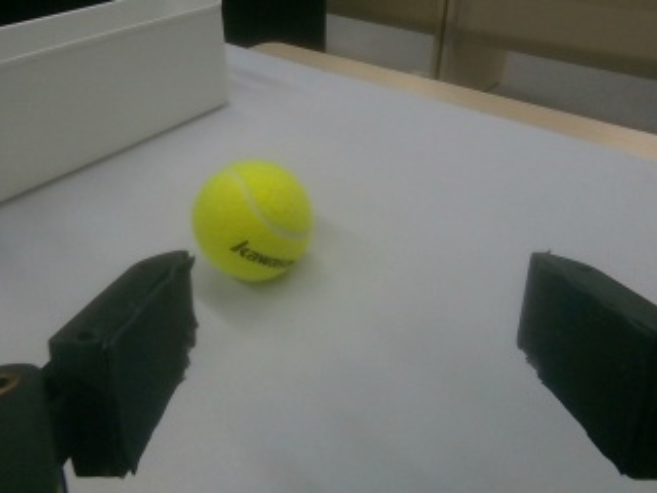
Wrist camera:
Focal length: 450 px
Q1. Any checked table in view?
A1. No.

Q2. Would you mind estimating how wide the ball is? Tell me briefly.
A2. Somewhere near 6.3 centimeters.

